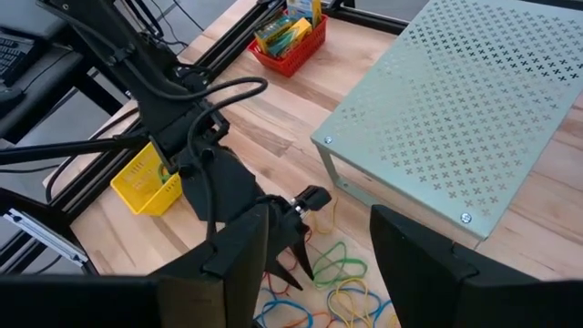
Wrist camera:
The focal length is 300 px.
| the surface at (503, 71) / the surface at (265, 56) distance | 425 millimeters |
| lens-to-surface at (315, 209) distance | 365 millimeters |
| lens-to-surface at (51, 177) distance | 677 millimeters |
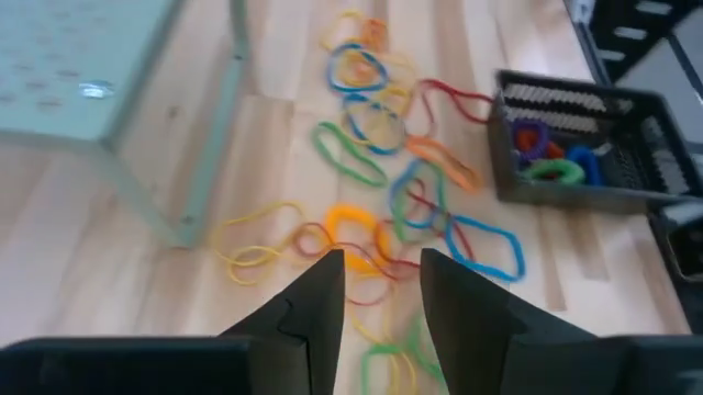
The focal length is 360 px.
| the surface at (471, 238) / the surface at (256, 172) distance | 179 millimeters |
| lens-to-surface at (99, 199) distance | 258 millimeters |
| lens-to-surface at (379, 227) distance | 274 millimeters |
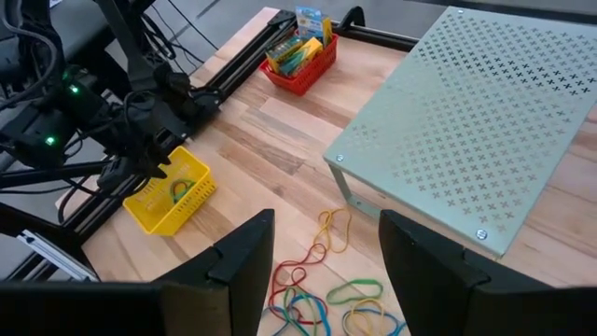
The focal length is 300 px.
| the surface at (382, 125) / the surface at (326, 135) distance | 202 millimeters |
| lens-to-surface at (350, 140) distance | 385 millimeters |
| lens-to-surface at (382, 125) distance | 381 millimeters |
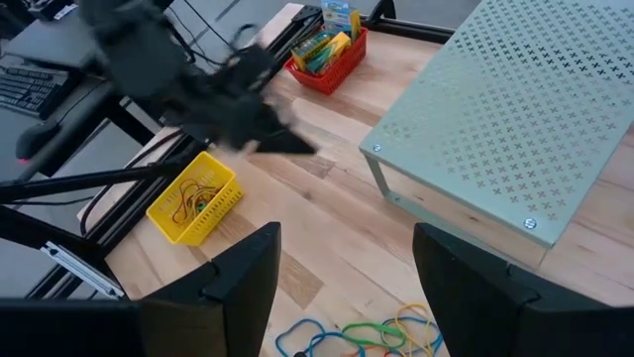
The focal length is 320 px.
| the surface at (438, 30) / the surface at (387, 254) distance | 461 millimeters |
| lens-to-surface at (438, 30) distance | 631 millimeters |
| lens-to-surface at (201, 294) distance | 61 millimeters |
